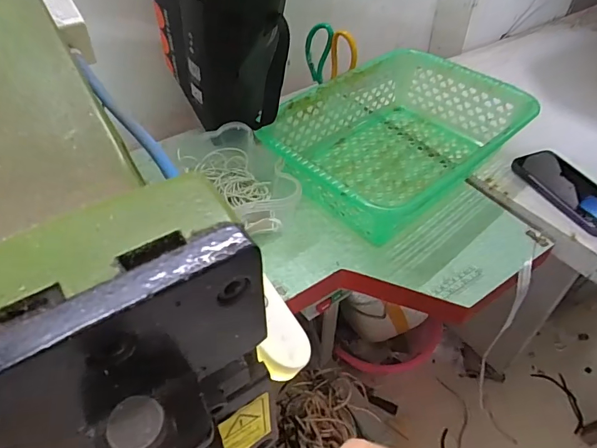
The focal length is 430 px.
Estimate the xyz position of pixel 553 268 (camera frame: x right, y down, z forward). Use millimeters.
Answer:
(517, 90, 881)

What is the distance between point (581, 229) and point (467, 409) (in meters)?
0.74

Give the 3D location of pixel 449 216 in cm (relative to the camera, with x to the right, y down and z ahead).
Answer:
(21.2, -1.0, 60.7)

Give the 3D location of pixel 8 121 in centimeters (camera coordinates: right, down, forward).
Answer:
(-10.6, -3.7, 15.8)

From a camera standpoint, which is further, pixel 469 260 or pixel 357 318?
pixel 357 318

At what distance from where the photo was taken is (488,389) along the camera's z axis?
1.18m

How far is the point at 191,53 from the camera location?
57.9 cm

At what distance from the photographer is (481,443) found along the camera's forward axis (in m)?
1.12

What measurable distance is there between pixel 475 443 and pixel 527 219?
2.550 feet

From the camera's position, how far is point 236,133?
64.8cm

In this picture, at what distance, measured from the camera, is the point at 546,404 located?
1.19m

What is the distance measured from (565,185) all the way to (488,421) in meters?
0.63

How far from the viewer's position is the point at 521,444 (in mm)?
1109

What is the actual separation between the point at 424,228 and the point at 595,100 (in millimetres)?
508

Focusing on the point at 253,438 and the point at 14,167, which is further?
the point at 253,438

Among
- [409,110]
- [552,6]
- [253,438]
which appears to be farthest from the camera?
[552,6]

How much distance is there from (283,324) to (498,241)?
44.4 cm

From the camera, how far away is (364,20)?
92.0 cm

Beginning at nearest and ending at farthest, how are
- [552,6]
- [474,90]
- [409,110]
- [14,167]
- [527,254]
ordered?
[14,167], [527,254], [474,90], [409,110], [552,6]

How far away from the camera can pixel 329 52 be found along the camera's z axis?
2.528 ft

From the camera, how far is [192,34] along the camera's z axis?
1.814 ft

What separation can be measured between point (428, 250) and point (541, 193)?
219 millimetres

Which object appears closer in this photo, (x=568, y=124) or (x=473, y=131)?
(x=473, y=131)
